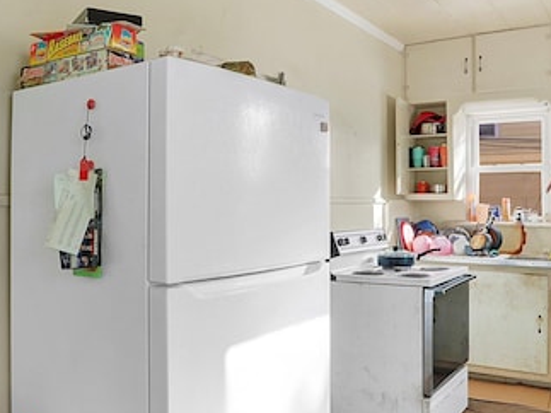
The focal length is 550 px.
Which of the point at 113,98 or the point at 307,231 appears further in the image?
the point at 307,231

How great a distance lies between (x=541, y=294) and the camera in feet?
12.1

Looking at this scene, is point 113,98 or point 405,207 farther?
point 405,207

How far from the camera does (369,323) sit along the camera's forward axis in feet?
9.91

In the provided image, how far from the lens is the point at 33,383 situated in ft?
5.62

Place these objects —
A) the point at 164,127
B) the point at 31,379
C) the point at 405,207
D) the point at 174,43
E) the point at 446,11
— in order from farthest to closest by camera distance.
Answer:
the point at 405,207
the point at 446,11
the point at 174,43
the point at 31,379
the point at 164,127

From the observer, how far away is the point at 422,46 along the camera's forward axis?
15.1 feet

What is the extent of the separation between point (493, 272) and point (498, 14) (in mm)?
1878

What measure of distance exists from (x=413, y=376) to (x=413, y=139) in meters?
2.45

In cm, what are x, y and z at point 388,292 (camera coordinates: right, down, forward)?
(62, 47, 295)

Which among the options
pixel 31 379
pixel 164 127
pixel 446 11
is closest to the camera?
pixel 164 127

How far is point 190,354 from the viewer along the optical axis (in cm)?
139

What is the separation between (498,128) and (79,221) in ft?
12.9

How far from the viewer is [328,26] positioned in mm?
3638

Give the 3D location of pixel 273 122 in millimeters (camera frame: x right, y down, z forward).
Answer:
(-1, -258, 1680)

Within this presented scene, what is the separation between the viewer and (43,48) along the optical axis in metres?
1.80

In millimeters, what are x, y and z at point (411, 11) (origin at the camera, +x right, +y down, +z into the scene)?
(972, -1380, 3828)

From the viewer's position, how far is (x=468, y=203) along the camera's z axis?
4573 millimetres

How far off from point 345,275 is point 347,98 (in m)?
1.37

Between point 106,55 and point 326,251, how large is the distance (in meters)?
0.95

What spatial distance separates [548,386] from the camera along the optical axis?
377 cm

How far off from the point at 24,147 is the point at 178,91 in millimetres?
658

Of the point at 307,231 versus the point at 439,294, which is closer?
the point at 307,231
